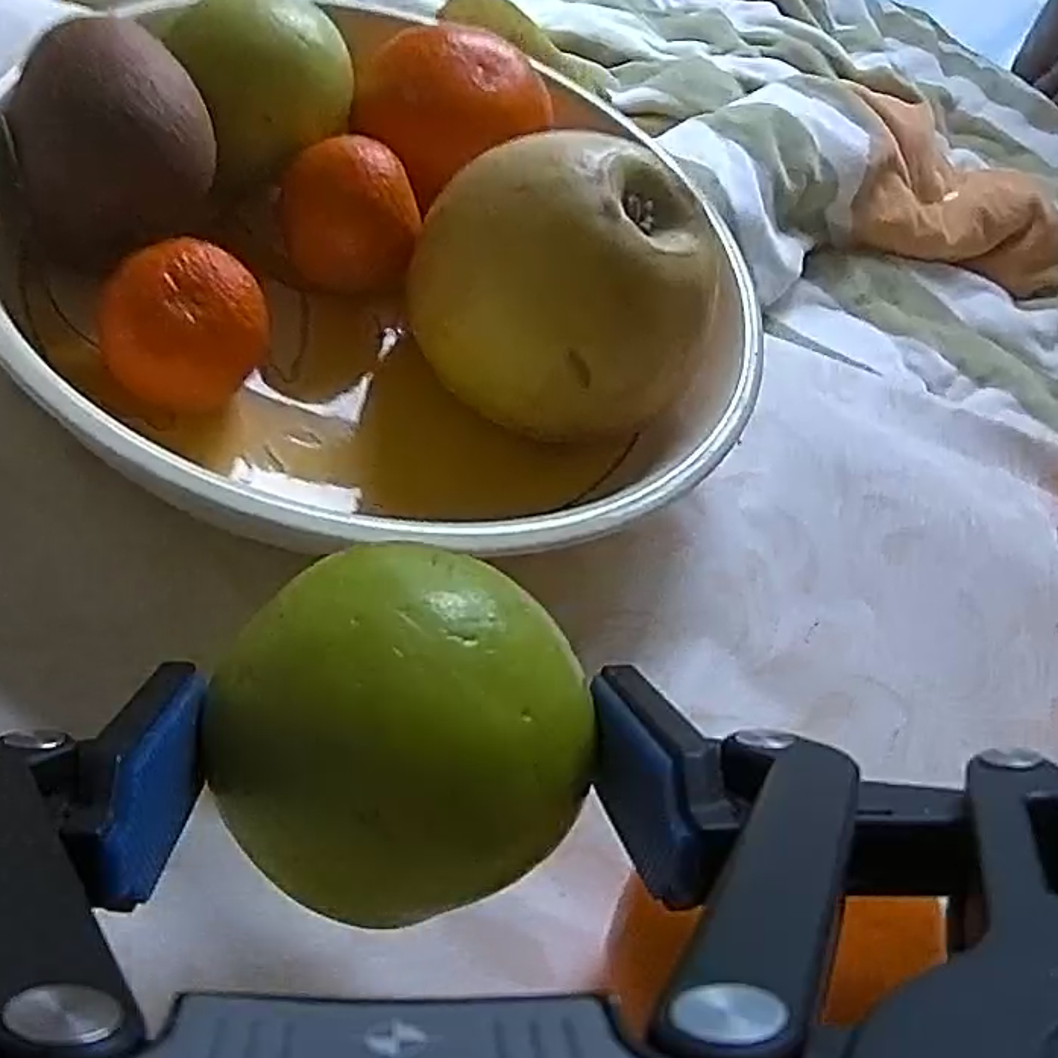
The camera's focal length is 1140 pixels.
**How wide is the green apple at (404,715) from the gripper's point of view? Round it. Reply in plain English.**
The green apple at (404,715): about 4 cm.

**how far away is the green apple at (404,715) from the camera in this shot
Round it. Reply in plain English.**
About 12 cm from the camera.

